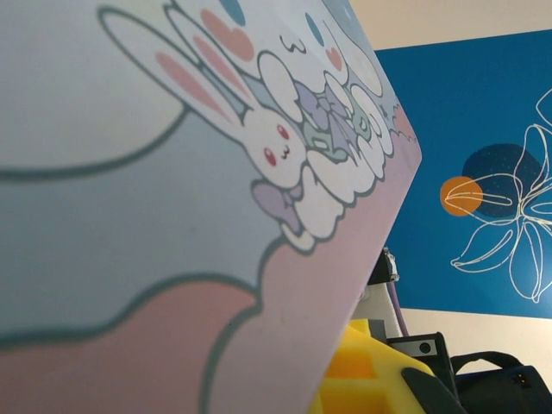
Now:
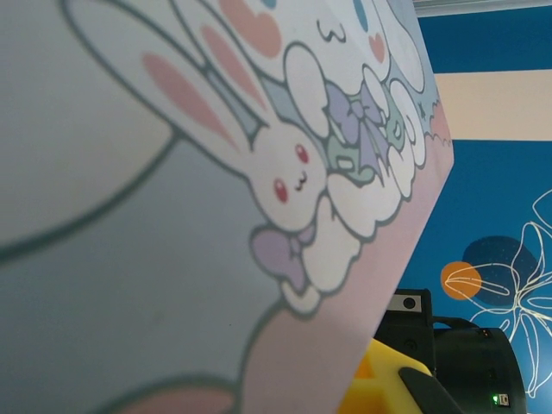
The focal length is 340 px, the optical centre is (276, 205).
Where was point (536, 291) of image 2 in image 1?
[540, 197]
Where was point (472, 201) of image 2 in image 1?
[469, 109]
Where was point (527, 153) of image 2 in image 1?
[530, 46]
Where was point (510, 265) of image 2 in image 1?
[512, 173]
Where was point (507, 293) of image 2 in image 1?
[510, 203]
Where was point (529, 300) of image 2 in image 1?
[532, 207]
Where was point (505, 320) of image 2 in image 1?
[509, 230]
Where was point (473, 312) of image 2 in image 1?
[474, 227]
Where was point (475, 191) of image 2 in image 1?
[473, 98]
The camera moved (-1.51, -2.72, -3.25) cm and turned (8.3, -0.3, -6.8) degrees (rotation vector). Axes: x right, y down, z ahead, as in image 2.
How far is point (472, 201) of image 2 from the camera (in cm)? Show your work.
In image 1: (469, 109)
Lens distortion: small
With the camera's turn undone = (469, 109) rotated by (-8.3, 0.3, 6.8) degrees = (473, 183)
Shift in y = 183 − 201 = -18 px
Pixels from centre = 183 − 205 = -22 px
Depth = (focal length × move down − pixels from centre × move ahead) / shift = (340 × (-2.72) − (-22) × (-3.25)) / (-18) = (-924.8 − 71.5) / (-18) = -996.3 / (-18) = 55.3 cm
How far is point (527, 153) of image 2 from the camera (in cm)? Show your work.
In image 1: (530, 46)
Lens distortion: small
With the camera's turn undone = (530, 46) rotated by (-8.3, 0.3, 6.8) degrees = (534, 131)
Shift in y = 131 − 153 = -22 px
Pixels from centre = 131 − 205 = -74 px
Depth = (focal length × move down − pixels from centre × move ahead) / shift = (340 × (-2.72) − (-74) × (-3.25)) / (-22) = (-924.8 − 240.5) / (-22) = -1165.3 / (-22) = 53.0 cm
